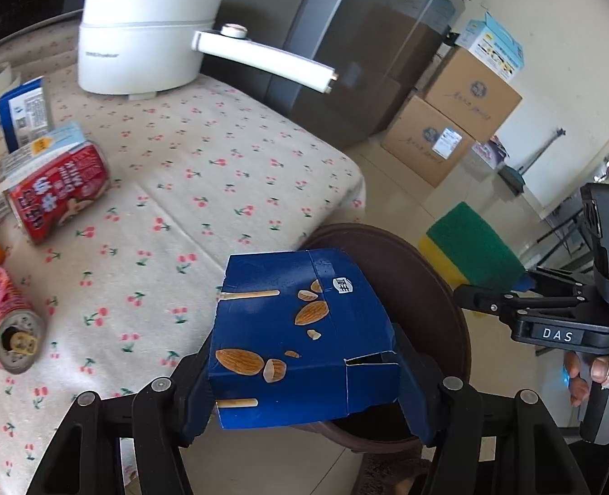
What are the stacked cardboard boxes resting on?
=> The tiled floor.
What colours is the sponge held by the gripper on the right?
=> The sponge is green and yellow.
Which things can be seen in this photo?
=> A tablecloth, a blue box with almonds pictured on it, a bin, a sponge, cans, a white appliance, cardboard boxes and black grippers are in view.
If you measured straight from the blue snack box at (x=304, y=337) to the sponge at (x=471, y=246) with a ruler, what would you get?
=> 0.161 m.
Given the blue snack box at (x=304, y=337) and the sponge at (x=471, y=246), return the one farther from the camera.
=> The sponge.
